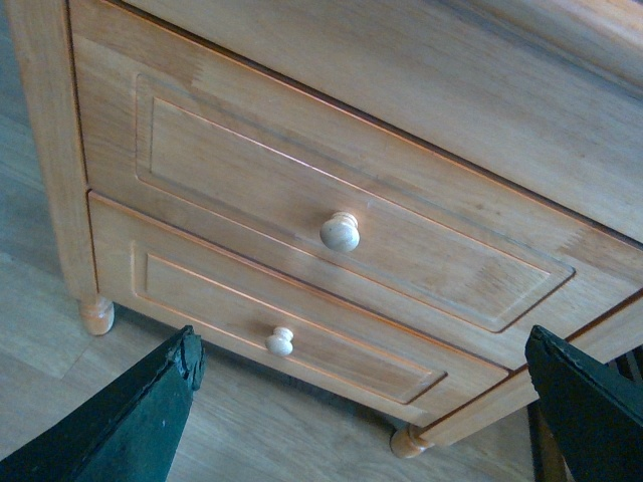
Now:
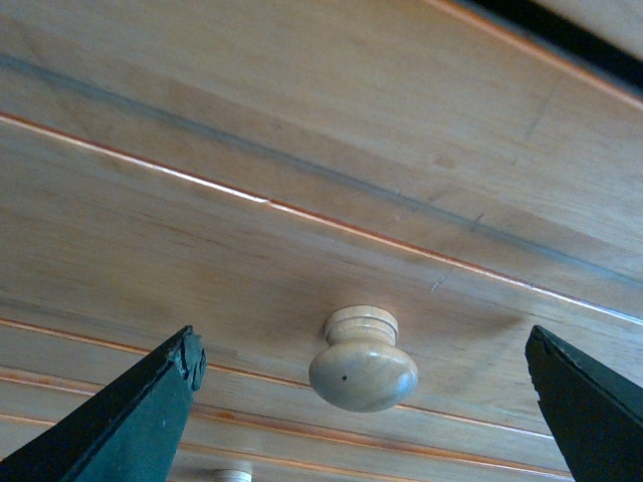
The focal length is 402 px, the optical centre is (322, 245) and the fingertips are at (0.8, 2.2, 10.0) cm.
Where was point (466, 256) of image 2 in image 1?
[376, 192]
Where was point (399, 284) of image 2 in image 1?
[355, 202]
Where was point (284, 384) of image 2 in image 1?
[313, 256]
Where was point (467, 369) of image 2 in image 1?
[391, 253]
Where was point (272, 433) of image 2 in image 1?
[307, 293]
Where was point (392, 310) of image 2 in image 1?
[354, 215]
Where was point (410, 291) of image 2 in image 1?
[360, 206]
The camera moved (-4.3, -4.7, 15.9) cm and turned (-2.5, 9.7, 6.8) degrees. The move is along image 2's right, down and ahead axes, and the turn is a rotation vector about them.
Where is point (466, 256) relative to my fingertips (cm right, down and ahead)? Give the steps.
Same point in image 1: (376, 192)
Lens distortion: small
Without the rotation = (376, 192) rotated by (2.5, -9.7, -6.8) degrees = (300, 172)
Disparity in x = 300 - 466 = -166 px
Pixels from centre = 300 - 322 = -22 px
Depth = (focal length * move right - pixels from centre * move ahead) / disparity = (402 * (-4.3) - (-22) * 15.9) / (-166) = (-1728.6 - (-349.8)) / (-166) = -1378.8 / (-166) = 8.3 cm
Right of the camera = (x - centre x) * depth / focal length = (466 - 322) * 8.3 / 402 = 3.0 cm
Down from the camera = (y - centre y) * depth / focal length = (256 - 245) * 8.3 / 402 = 0.2 cm
From the fingertips = (right, down, depth) - fingertips = (3.0, 0.2, 8.3) - (0.8, 2.2, 10.0) = (2.2, -2.0, -1.7) cm
Would the fingertips close on that exact spot? no
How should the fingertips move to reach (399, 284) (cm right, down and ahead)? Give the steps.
Same point in image 1: (355, 202)
Lens distortion: small
Without the rotation = (355, 202) rotated by (2.5, -9.7, -6.8) degrees = (280, 185)
Disparity in x = 280 - 399 = -119 px
Pixels from centre = 280 - 322 = -42 px
Depth = (focal length * move right - pixels from centre * move ahead) / disparity = (402 * (-4.3) - (-42) * 15.9) / (-119) = (-1728.6 - (-667.8)) / (-119) = -1060.8 / (-119) = 8.9 cm
Right of the camera = (x - centre x) * depth / focal length = (399 - 322) * 8.9 / 402 = 1.7 cm
Down from the camera = (y - centre y) * depth / focal length = (284 - 245) * 8.9 / 402 = 0.9 cm
From the fingertips = (right, down, depth) - fingertips = (1.7, 0.9, 8.9) - (0.8, 2.2, 10.0) = (0.9, -1.3, -1.1) cm
Would the fingertips close on that exact spot? maybe
